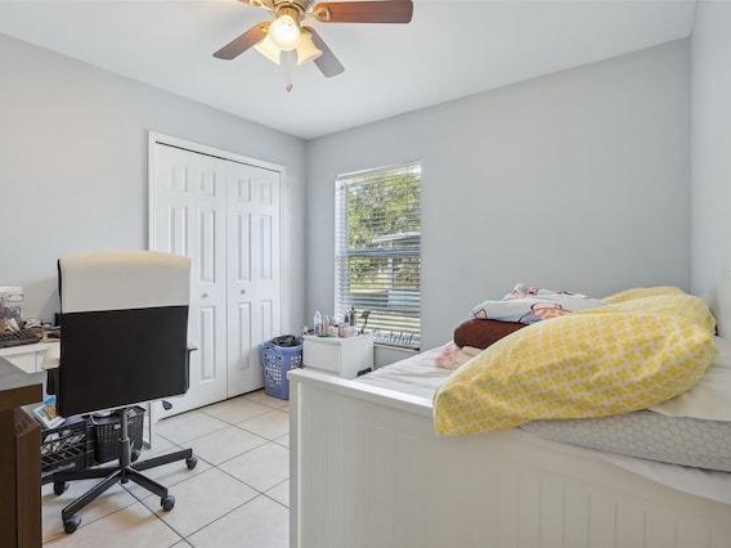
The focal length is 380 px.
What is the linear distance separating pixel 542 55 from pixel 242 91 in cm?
217

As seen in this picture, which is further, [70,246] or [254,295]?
[254,295]

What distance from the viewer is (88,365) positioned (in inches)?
65.0

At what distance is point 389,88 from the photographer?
289 centimetres

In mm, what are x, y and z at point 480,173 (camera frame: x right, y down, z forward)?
(903, -798, 2992)

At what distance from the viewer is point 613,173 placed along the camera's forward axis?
249 cm

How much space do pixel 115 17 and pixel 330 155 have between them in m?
2.12

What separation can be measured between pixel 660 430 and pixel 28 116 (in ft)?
10.9

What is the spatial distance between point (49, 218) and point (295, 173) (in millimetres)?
2182

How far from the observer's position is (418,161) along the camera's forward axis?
10.8 ft

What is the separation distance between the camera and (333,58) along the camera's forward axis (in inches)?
80.5

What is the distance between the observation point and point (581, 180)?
8.54 feet

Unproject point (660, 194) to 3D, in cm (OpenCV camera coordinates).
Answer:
(180, -48, 235)

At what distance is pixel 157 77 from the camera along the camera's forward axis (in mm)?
2697

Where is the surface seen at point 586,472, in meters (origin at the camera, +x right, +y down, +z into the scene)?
(0.46, 0.42, 0.80)

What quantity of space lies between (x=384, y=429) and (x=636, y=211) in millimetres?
2291

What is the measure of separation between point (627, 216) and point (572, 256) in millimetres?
395

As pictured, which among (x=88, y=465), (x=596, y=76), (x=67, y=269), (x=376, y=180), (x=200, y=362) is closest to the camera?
(x=67, y=269)

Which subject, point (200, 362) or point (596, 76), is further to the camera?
point (200, 362)

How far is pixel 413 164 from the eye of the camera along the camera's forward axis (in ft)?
11.0

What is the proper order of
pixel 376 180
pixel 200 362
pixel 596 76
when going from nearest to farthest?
pixel 596 76 → pixel 200 362 → pixel 376 180

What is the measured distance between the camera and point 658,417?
74cm

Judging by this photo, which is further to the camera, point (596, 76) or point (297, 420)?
point (596, 76)
